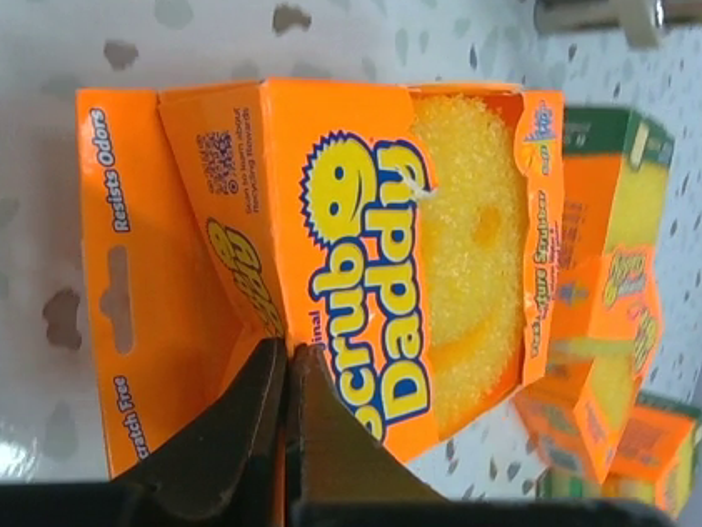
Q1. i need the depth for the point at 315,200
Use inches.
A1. approximately 5.5 in

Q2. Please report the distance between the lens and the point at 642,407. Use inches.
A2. approximately 21.1 in

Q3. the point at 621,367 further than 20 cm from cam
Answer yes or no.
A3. yes

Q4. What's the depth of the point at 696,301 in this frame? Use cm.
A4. approximately 72.3 cm

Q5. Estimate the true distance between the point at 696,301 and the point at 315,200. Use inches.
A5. approximately 27.6 in

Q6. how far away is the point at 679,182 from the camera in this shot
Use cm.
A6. approximately 61.4 cm

